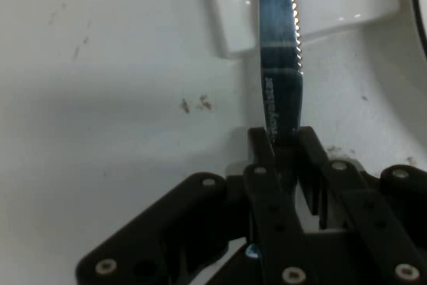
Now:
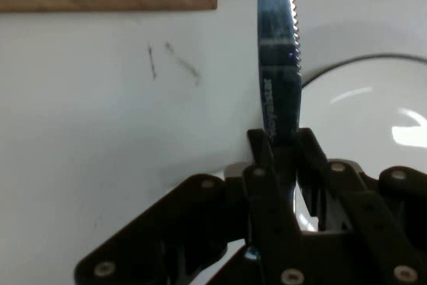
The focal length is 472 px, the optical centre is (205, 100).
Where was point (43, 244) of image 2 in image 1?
out of view
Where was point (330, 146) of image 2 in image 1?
out of view
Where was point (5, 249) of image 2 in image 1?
out of view
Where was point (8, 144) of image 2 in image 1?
out of view
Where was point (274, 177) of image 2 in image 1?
on the gripper
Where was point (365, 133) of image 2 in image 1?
out of view
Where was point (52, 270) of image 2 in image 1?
out of view
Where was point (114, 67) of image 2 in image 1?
out of view
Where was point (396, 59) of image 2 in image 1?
out of view
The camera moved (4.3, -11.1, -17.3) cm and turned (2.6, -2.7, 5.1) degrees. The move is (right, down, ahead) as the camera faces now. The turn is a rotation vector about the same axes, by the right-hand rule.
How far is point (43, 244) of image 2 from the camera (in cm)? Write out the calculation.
Match in image 1: out of view, so can't triangulate
Estimated depth ~ 40.2 cm
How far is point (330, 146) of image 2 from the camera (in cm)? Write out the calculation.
Match in image 1: out of view, so can't triangulate
Estimated depth ~ 36.7 cm
